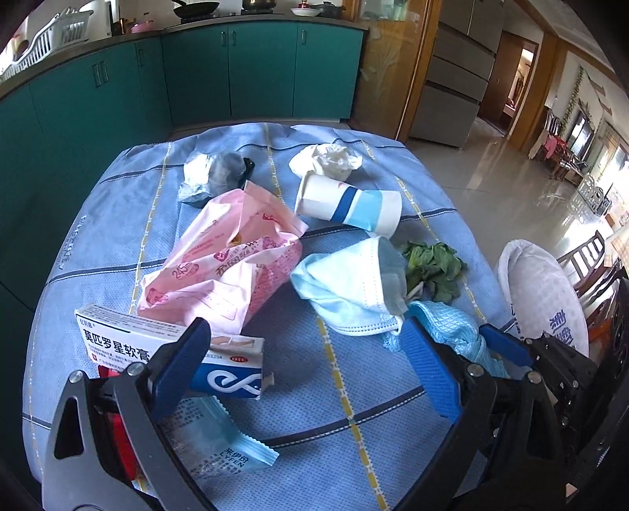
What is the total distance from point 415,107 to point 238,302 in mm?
1431

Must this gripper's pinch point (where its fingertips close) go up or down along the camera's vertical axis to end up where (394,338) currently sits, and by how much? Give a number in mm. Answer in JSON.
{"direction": "down", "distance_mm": 28}

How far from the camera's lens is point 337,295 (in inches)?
6.06

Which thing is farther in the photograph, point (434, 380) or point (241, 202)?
point (241, 202)

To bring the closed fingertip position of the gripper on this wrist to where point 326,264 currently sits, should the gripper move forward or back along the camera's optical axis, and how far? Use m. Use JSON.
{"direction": "forward", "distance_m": 0.029}

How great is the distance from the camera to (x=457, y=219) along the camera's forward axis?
269mm

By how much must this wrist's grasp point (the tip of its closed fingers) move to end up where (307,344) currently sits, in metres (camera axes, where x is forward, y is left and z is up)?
(0.035, -0.002, -0.031)

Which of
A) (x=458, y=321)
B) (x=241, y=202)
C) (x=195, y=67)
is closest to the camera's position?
(x=458, y=321)

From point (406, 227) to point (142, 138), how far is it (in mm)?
1285

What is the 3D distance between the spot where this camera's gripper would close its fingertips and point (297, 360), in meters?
0.048

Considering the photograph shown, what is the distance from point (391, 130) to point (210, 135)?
3.545 ft

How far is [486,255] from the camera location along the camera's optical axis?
944 millimetres

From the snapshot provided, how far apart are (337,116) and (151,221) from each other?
66.19 inches

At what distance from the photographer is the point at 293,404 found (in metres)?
0.138

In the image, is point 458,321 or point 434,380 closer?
point 434,380

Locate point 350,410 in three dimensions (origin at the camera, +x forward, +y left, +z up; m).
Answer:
(0.136, -0.031, -0.107)

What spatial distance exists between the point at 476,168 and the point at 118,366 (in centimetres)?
222.2

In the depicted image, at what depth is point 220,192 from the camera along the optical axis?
0.221 meters

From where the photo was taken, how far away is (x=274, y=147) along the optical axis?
32.5cm

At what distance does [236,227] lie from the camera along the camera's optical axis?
0.180m

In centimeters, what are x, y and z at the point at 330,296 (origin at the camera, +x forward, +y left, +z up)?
(15.7, -1.6, -2.8)

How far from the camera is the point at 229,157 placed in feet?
0.716

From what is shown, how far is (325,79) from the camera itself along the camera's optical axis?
1.298 m

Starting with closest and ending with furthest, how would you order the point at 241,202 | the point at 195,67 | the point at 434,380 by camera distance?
the point at 434,380
the point at 241,202
the point at 195,67

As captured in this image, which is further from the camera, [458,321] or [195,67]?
[195,67]

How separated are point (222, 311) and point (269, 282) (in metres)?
0.035

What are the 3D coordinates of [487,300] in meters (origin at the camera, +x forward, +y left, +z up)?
(0.199, -0.194, -0.050)
